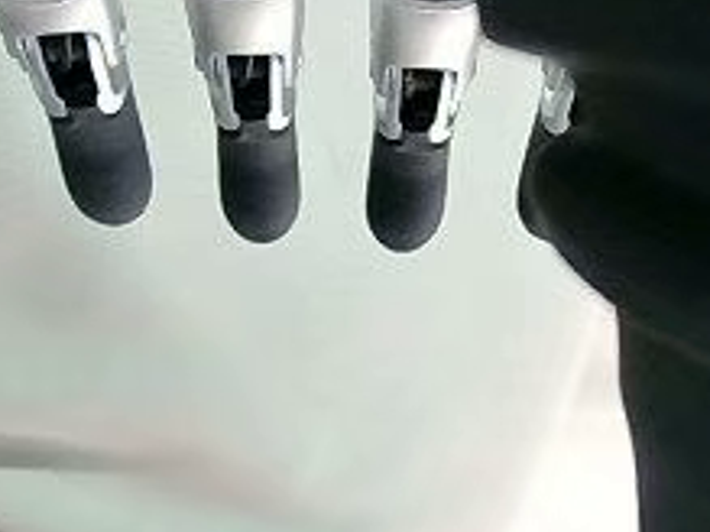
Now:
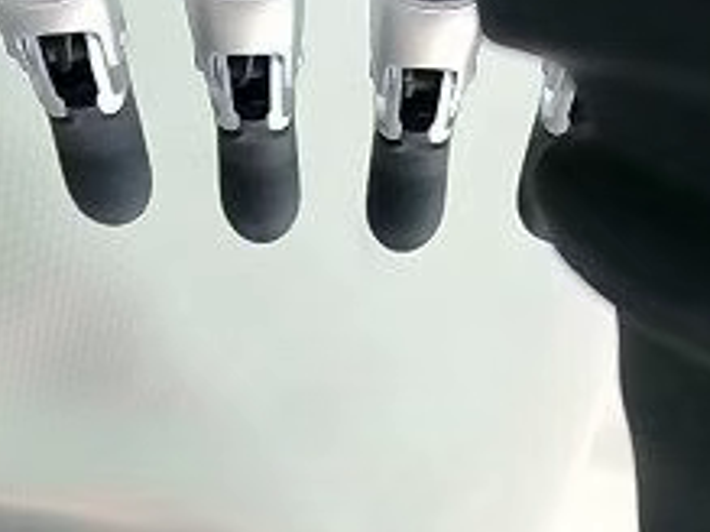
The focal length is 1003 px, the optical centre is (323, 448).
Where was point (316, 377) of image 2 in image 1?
[291, 301]
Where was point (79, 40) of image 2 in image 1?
on the gripper
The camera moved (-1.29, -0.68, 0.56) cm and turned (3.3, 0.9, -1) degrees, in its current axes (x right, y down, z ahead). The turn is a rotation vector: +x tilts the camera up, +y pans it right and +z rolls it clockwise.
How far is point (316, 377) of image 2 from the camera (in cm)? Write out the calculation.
Match in image 1: (291, 301)
Lens distortion: small
Corrected for the turn = (291, 301) rotated by (-3.3, -0.9, 1) degrees = (278, 359)
Shift in x = 278 - 316 = -38 px
Pixels from centre = 278 - 323 = -45 px
Depth = (focal length * move right - pixels from centre * move ahead) / shift = (1003 * (-1.29) - (-45) * 0.56) / (-38) = (-1293.87 - (-25.2)) / (-38) = -1268.67 / (-38) = 33.4 cm
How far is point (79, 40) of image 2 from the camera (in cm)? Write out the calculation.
Match in image 1: it moves with the camera, so can't triangulate
Depth: about 12.1 cm
